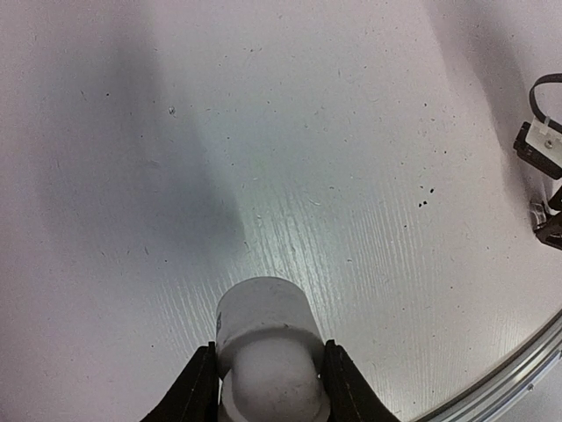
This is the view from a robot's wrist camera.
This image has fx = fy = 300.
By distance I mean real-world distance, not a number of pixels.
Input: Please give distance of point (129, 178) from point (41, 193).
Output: Roughly 0.066 metres
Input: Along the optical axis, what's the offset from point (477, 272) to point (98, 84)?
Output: Roughly -0.067 metres
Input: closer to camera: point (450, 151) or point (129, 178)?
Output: Point (129, 178)
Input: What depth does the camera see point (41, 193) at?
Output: Roughly 0.153 metres
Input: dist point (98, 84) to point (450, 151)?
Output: Roughly 0.254 metres
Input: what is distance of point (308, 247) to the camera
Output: Roughly 0.188 metres
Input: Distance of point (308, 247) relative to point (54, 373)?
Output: Roughly 0.220 metres
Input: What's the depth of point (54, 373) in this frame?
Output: Roughly 0.163 metres
